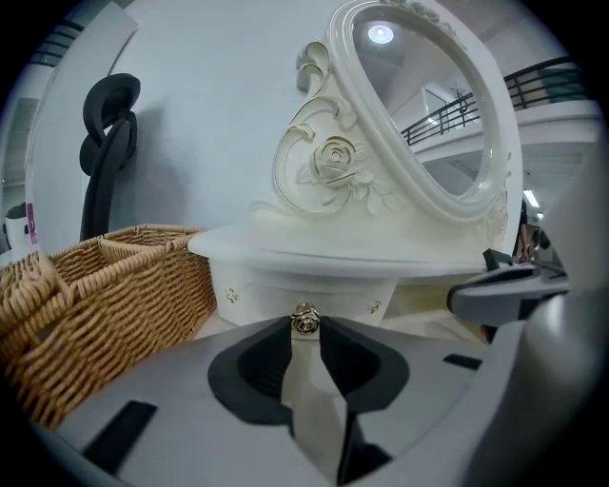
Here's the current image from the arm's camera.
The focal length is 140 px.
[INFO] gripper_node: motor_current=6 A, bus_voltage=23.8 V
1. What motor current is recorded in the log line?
The recorded motor current is 6 A.
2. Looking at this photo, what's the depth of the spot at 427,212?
20.5 cm
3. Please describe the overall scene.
A gripper with dark fingers reaches toward a small ornate knob on the drawer of a white dressing table, which has an oval mirror framed by carved floral decoration. A woven basket stands to the left, and a second gripper is partly visible on the right. The mirror reflects a ceiling light and an upper level with a dark railing.
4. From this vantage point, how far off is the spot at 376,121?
15.8 cm
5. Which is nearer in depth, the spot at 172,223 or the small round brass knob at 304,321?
the small round brass knob at 304,321
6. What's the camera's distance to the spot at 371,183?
19.7 cm
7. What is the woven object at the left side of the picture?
A wicker basket.
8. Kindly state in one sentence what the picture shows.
The picture shows a gripper positioned at the drawer knob of a decorative white vanity with a mirror, beside a wicker basket.
